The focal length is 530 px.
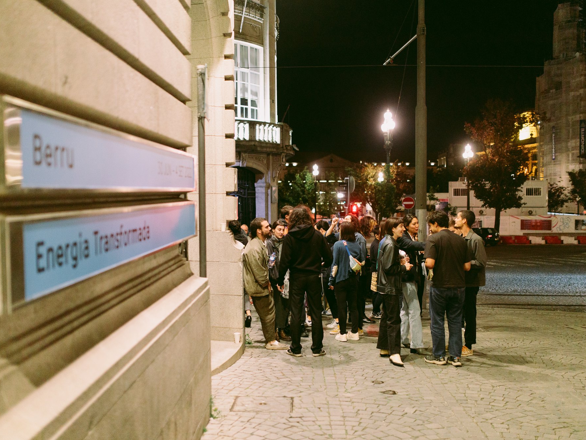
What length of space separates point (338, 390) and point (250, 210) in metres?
17.3

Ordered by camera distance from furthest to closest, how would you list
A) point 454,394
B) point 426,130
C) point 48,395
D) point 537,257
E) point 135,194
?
point 537,257, point 426,130, point 454,394, point 135,194, point 48,395

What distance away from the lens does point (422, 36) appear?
1214 cm

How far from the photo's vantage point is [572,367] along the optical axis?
682cm

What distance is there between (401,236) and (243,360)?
2.78 metres

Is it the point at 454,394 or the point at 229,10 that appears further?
the point at 229,10

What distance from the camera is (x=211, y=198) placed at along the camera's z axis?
795 cm

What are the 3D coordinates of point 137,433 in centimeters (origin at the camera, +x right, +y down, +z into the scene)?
(-82, 113, 280)

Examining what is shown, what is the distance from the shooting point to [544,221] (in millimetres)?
48002

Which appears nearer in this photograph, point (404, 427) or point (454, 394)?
point (404, 427)

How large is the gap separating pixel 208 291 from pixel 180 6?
2553 mm

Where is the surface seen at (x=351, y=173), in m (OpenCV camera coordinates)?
(6.50, -5.07, 59.03)

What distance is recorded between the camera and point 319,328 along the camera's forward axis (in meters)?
7.54

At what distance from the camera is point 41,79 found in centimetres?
213

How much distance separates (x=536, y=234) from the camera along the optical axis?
46.7 meters

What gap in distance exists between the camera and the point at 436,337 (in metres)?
7.09

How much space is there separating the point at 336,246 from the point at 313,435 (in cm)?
444

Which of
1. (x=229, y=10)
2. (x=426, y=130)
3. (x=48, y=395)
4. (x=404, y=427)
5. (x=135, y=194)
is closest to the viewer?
(x=48, y=395)

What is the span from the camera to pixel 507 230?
165 feet

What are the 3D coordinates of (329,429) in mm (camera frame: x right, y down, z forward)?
(322, 1848, 4713)

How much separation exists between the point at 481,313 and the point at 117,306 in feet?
32.6

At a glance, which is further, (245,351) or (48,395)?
(245,351)

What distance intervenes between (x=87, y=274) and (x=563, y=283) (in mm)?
17378
